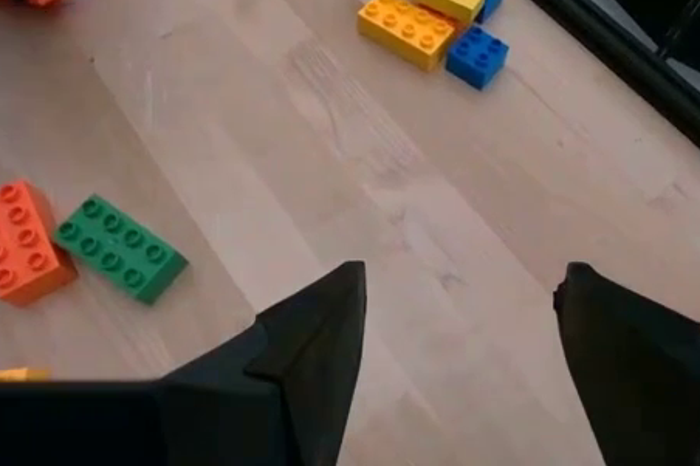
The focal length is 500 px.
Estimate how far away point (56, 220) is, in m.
0.30
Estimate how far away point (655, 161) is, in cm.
34.1
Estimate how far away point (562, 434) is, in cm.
26.4
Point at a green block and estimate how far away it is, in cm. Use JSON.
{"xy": [118, 246], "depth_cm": 27.3}
